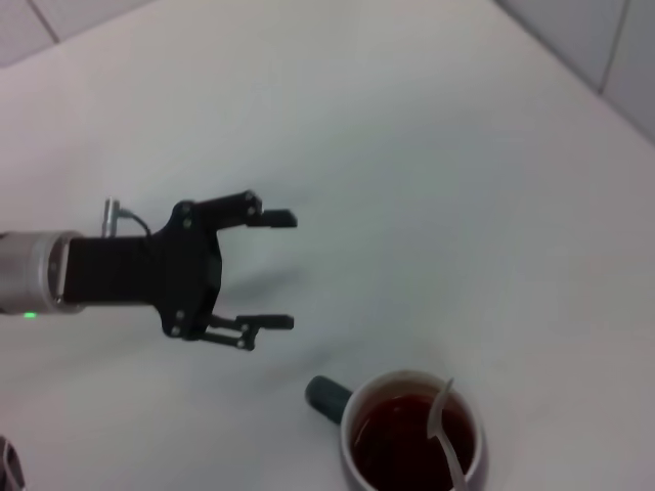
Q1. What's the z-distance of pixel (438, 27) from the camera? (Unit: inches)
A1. The camera is 25 inches from pixel (438, 27).

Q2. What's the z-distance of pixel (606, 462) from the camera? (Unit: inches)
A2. The camera is 16 inches from pixel (606, 462).

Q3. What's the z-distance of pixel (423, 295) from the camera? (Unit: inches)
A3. The camera is 19 inches from pixel (423, 295).

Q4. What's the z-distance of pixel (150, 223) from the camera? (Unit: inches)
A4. The camera is 22 inches from pixel (150, 223).

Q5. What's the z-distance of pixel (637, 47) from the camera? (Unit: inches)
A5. The camera is 20 inches from pixel (637, 47).

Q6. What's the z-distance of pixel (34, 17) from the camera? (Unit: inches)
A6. The camera is 27 inches from pixel (34, 17).

